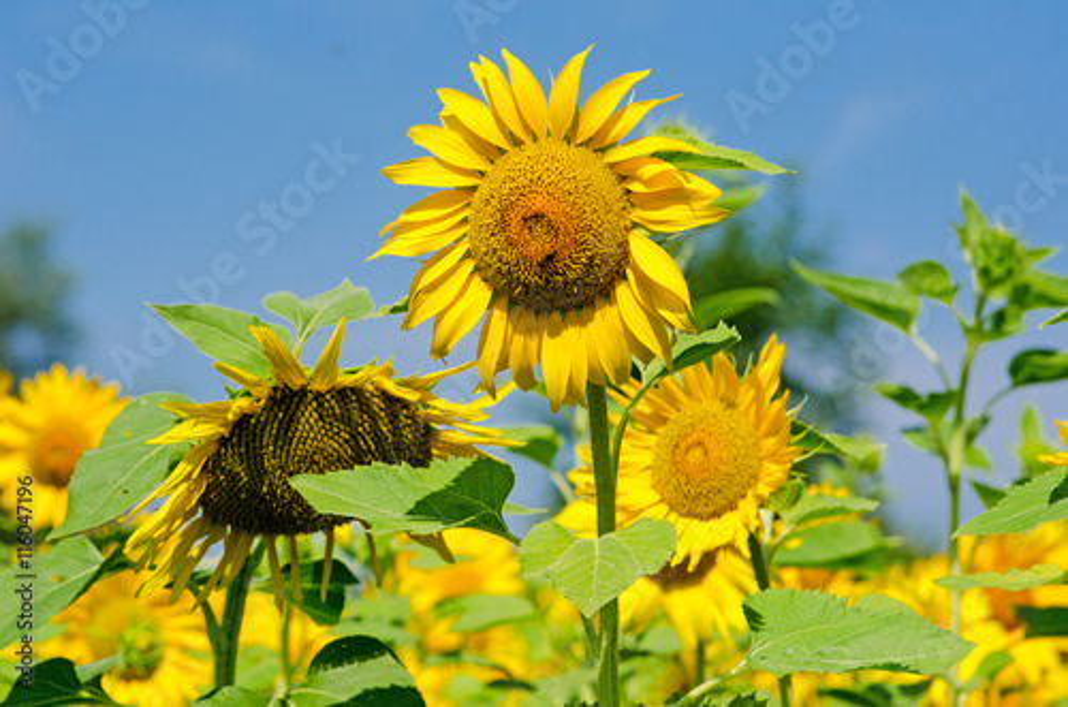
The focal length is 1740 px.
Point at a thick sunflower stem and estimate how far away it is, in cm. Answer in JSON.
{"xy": [233, 620], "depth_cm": 106.1}
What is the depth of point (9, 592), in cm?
104.2
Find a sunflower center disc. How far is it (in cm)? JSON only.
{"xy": [306, 451], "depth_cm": 100.1}
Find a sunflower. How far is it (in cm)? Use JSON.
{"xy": [287, 449], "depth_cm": 100.2}
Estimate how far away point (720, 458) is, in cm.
114.6
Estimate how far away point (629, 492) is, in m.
1.186
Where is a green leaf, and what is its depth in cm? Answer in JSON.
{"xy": [844, 635], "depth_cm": 91.9}
